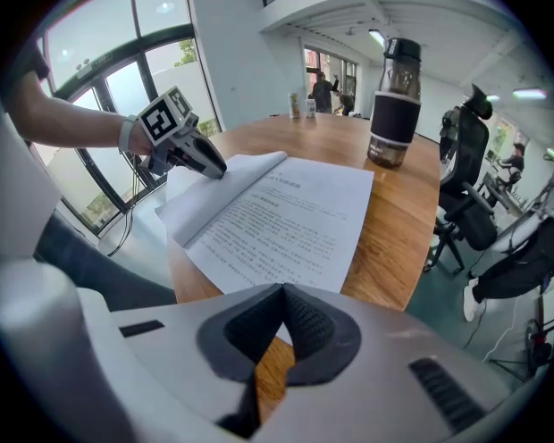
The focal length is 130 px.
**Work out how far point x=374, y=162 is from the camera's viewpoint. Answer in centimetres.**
23.9 cm

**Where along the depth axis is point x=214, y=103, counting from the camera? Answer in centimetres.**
194.2 cm

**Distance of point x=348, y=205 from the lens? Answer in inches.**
6.4 in

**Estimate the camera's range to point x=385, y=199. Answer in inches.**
6.8 in

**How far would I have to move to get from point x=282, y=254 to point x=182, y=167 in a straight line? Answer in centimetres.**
50.2 cm

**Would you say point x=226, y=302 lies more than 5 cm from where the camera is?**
Yes

